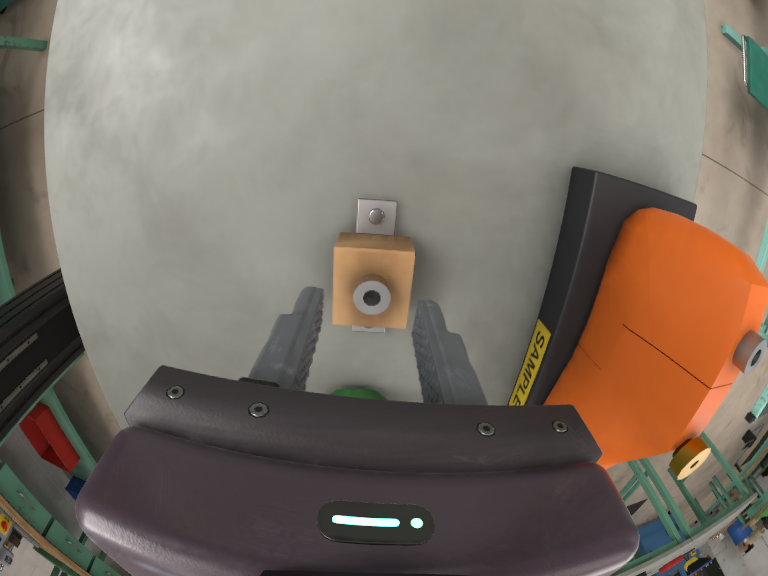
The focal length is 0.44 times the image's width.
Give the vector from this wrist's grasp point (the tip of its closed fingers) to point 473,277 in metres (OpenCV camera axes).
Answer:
(0.067, -0.019, 0.059)

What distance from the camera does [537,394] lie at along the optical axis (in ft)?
0.756

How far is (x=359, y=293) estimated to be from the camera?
0.179 meters

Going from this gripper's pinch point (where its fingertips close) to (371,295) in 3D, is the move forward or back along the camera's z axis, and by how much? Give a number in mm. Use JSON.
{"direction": "forward", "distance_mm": 27}

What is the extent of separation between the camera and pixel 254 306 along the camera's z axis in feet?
0.746

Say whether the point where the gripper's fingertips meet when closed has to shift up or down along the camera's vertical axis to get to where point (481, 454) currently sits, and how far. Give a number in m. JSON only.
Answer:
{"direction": "down", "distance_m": 0.023}

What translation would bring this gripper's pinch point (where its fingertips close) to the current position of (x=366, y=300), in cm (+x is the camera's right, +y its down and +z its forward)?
(-0.2, -0.5, 2.2)

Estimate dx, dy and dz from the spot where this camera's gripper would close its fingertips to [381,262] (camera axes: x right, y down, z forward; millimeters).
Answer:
(6, -25, 19)

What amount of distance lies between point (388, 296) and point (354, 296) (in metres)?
0.018

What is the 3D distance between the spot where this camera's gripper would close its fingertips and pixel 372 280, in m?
0.020

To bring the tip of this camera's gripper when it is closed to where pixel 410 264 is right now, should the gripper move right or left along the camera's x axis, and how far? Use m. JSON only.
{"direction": "right", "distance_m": 0.022}

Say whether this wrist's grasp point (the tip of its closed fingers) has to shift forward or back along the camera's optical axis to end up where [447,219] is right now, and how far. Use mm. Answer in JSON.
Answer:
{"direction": "forward", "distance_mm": 42}

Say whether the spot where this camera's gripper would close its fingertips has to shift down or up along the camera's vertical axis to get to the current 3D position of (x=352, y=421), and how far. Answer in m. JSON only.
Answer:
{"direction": "down", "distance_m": 0.017}

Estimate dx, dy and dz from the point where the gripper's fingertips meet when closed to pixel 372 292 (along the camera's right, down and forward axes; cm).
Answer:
(0.1, -0.9, 2.6)

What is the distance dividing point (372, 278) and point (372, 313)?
0.064ft

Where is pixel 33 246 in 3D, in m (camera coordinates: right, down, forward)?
(-1.653, -0.196, 0.970)

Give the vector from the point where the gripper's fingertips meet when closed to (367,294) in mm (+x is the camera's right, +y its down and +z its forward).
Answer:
(-2, -8, 27)

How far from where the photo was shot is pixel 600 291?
0.188m

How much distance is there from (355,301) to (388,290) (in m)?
0.019

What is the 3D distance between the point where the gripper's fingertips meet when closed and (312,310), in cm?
3.5
